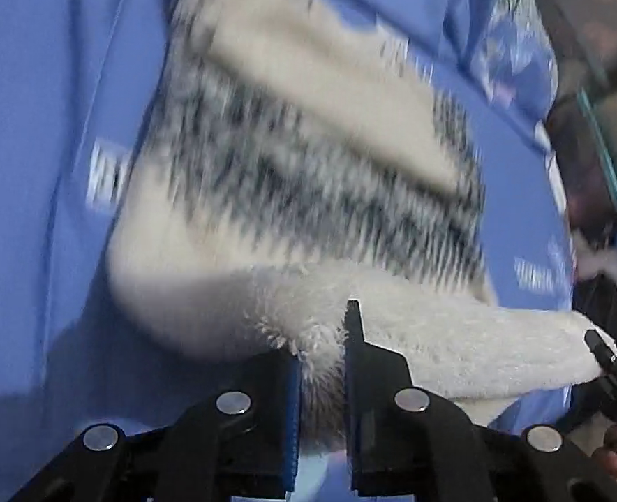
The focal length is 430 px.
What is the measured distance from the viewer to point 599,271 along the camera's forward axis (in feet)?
2.899

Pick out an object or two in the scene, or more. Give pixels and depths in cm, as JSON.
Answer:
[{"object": "cream fleece garment", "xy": [320, 170], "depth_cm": 35.8}]

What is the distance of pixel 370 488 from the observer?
6.5cm

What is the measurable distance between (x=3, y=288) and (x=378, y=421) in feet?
0.659

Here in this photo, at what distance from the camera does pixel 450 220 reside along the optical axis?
0.462 meters

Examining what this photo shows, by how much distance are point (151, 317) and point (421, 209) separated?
0.308m

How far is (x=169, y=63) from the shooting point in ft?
0.930

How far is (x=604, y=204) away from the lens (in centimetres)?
90.2

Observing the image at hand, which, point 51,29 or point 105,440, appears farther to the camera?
point 51,29

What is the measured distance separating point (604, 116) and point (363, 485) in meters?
1.215

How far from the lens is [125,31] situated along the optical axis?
0.918 ft

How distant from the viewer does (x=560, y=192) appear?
92.7 centimetres

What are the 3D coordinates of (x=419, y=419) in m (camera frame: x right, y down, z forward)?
(0.020, 0.030, 0.071)

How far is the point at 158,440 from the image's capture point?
72 mm

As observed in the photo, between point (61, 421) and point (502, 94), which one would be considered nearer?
point (61, 421)

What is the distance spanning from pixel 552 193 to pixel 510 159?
0.247 meters

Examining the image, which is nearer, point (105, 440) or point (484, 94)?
point (105, 440)

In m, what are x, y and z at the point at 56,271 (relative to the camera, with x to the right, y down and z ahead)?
(-0.138, 0.014, 0.207)
